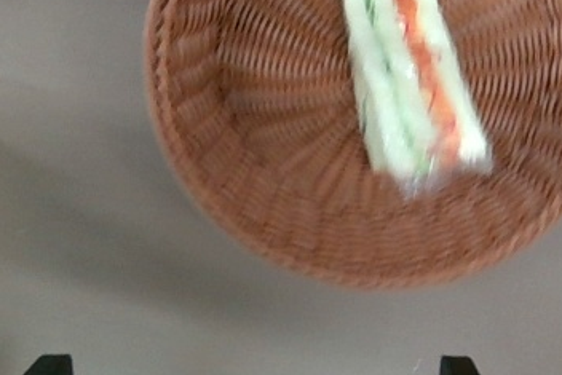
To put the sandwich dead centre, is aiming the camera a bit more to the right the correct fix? Yes
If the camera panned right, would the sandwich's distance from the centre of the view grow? No
